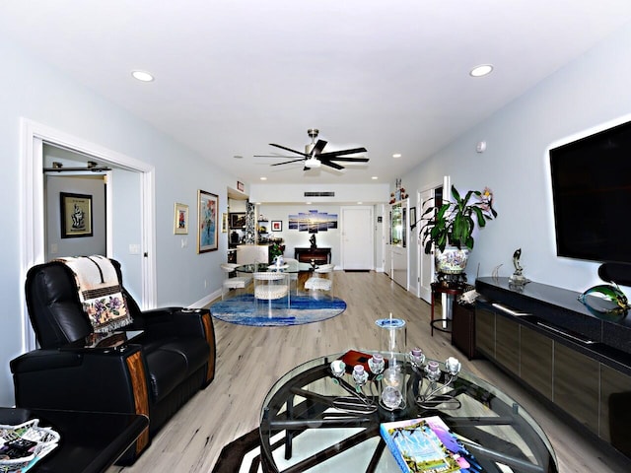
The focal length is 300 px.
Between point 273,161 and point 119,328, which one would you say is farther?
point 273,161

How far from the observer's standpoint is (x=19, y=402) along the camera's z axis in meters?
1.78

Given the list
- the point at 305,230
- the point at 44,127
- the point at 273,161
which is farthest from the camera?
the point at 305,230

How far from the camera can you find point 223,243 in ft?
20.3

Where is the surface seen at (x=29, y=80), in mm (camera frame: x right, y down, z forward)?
(-2003, -1093, 2131)

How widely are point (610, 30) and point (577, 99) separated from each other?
43 cm

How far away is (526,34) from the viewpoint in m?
1.96

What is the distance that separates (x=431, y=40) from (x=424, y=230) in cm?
360

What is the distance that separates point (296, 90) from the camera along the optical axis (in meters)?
2.73

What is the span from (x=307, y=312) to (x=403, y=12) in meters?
4.00

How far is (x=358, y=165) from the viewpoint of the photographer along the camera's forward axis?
5766 millimetres

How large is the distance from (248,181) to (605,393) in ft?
23.9

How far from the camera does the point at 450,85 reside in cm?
264

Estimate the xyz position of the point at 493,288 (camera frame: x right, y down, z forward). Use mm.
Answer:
(1537, 447, 2631)

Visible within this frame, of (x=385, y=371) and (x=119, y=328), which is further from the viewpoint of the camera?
(x=119, y=328)

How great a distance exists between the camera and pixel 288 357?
3123 mm

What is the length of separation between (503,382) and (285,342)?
2164 millimetres

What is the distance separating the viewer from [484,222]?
129 inches

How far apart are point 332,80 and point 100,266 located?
2377 mm

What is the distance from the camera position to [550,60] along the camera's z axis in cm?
225

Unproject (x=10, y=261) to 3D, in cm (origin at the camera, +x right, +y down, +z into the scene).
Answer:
(-200, 17, 200)

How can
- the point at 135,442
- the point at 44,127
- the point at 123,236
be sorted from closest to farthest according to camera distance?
the point at 135,442, the point at 44,127, the point at 123,236
